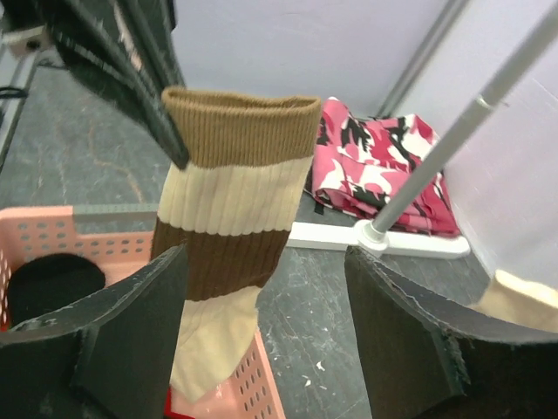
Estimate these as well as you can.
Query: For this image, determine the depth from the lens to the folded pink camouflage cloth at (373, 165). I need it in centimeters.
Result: The depth is 65.8 cm.
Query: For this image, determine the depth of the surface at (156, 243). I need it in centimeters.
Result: The depth is 18.1 cm.
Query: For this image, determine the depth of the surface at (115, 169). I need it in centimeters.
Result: The depth is 49.9 cm.
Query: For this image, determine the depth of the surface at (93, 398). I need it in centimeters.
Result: The depth is 6.8 cm.
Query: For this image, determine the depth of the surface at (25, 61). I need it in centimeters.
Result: The depth is 57.5 cm.
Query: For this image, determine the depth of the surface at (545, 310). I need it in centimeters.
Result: The depth is 22.3 cm.
